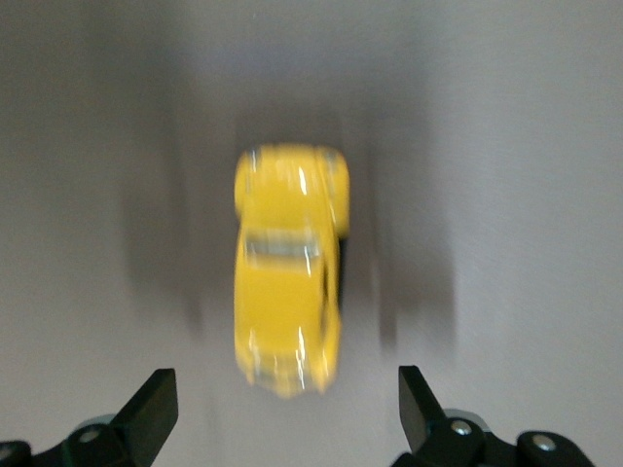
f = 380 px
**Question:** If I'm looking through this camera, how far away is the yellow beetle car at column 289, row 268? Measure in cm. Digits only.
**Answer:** 13.6

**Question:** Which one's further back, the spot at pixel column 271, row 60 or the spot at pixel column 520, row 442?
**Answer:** spot at pixel column 271, row 60

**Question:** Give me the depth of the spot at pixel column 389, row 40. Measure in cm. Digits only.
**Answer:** 14.7

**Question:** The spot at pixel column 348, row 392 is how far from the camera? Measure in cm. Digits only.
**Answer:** 17.8

